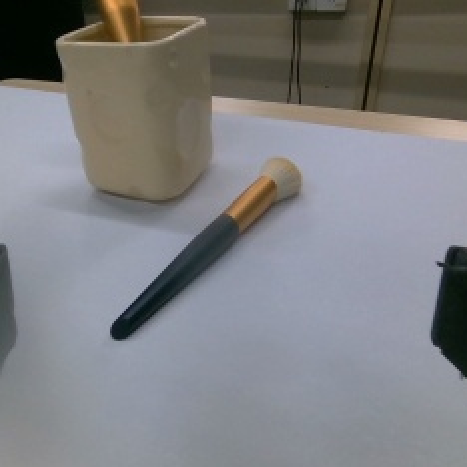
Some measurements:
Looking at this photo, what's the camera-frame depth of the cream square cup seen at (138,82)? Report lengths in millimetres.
Roughly 253 mm.
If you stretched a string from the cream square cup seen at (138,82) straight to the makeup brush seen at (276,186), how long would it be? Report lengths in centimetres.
Close to 10.9 cm.
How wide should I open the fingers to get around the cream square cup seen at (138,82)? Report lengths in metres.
Probably around 0.094 m.
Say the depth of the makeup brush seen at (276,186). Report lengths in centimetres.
28.4 cm from the camera.
